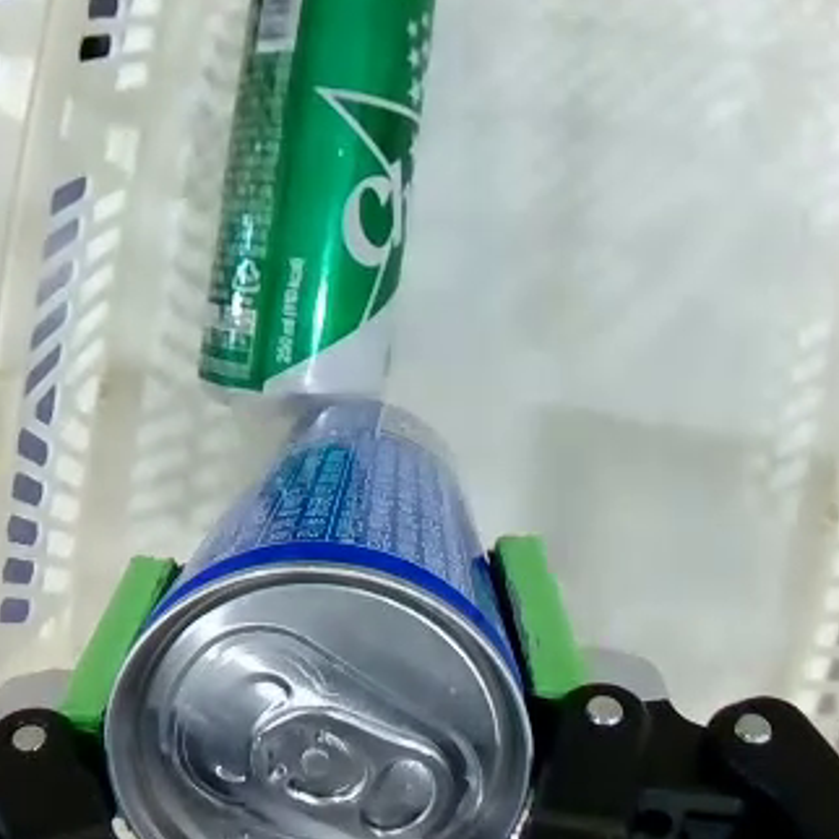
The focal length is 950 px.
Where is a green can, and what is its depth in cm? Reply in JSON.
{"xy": [319, 168], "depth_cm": 23.3}
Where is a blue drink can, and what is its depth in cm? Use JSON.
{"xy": [319, 702], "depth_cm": 10.8}
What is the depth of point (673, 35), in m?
0.273
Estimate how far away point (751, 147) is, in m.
0.272
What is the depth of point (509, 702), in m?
0.107
